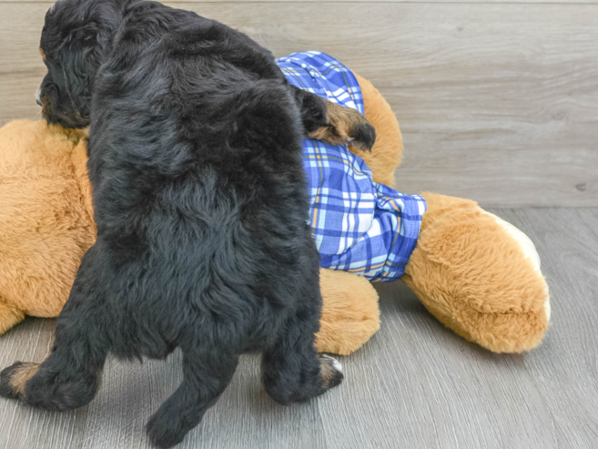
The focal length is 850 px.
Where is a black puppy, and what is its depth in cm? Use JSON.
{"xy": [182, 206], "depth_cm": 52.5}
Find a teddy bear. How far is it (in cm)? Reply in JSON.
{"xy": [53, 225], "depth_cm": 65.7}
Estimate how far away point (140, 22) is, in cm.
60.4
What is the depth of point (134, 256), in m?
0.531
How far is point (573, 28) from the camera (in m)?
0.780
